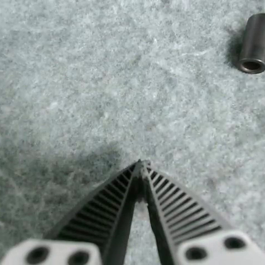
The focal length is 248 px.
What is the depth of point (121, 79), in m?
0.161
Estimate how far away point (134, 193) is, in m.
0.115
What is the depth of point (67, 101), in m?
0.159
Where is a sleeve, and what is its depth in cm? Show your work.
Location: (255, 43)
Opposite edges: (250, 73), (263, 12)
Apparent size = √((263 - 250)² + (73 - 12)²) = 62 px
Actual size ≈ 3.8 cm
Depth = focal length · actual size / apparent size = 248 · 3.8 / 62 = 15.2 cm
